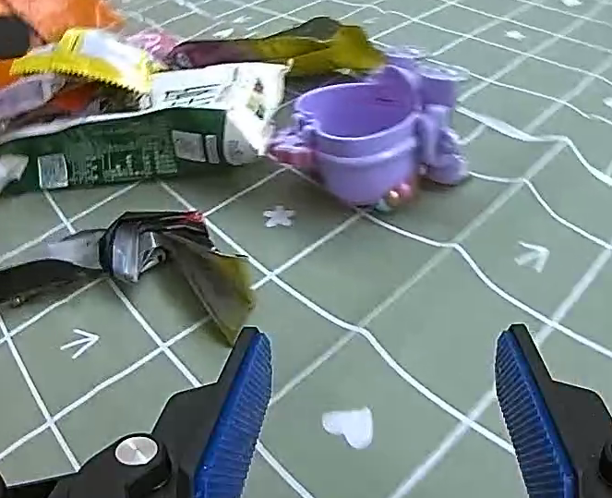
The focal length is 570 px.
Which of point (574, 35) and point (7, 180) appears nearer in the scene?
point (7, 180)

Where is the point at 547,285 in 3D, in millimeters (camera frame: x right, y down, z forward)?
(88, 14, 196)

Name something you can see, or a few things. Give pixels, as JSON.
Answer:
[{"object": "green checked worktop", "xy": [474, 151]}]

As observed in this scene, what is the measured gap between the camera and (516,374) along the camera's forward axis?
101mm

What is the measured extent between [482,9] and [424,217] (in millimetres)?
261

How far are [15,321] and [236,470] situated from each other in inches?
6.23

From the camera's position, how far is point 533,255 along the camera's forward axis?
20.7 centimetres

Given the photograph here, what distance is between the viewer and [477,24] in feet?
1.260

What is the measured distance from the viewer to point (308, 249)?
226mm

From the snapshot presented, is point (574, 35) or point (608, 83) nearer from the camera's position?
point (608, 83)

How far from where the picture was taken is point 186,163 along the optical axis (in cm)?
26.1

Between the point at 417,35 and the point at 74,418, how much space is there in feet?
1.065

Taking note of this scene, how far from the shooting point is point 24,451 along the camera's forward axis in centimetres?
16.8

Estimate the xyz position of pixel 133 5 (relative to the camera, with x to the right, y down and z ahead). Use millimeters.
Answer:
(-172, -228, 496)

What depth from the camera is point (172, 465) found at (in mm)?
82

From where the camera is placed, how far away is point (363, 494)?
150mm

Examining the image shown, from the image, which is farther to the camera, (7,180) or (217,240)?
(7,180)

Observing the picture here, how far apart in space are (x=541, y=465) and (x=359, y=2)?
0.423 meters
